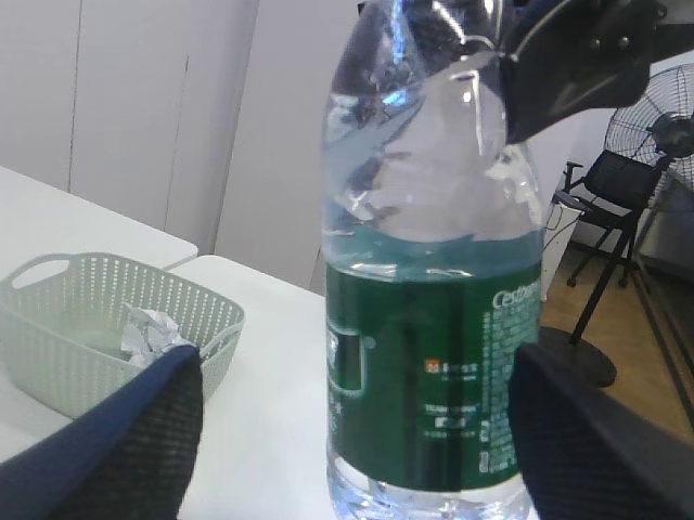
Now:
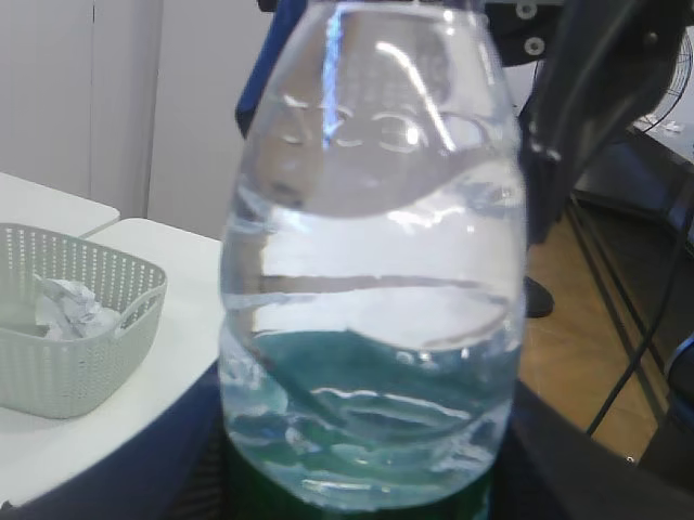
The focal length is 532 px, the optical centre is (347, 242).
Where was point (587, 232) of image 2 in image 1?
[654, 301]
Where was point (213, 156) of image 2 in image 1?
[279, 199]
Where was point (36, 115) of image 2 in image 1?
[125, 152]
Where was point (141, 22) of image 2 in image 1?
[226, 72]
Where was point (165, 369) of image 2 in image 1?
[233, 405]
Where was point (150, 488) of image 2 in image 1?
on the gripper
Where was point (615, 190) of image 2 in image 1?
[686, 259]
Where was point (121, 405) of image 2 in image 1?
hidden
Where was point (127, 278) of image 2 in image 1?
[206, 313]
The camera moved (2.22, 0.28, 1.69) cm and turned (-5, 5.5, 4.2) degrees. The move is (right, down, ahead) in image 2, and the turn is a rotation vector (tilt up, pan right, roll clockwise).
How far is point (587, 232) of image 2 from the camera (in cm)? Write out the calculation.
Match in image 1: (654, 301)
Lens distortion: small
With the camera's turn undone = (654, 301) rotated by (5, -5.5, -4.2) degrees = (590, 233)
Parallax in x = 590 − 587 = 3 px, too small to triangulate
Depth ≈ 400.2 cm
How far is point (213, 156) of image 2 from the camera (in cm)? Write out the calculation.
Match in image 1: (279, 199)
Lens distortion: small
With the camera's turn undone = (279, 199) rotated by (5, -5.5, -4.2) degrees = (220, 158)
Parallax in x = 220 − 213 = 7 px, too small to triangulate
Depth ≈ 193.9 cm
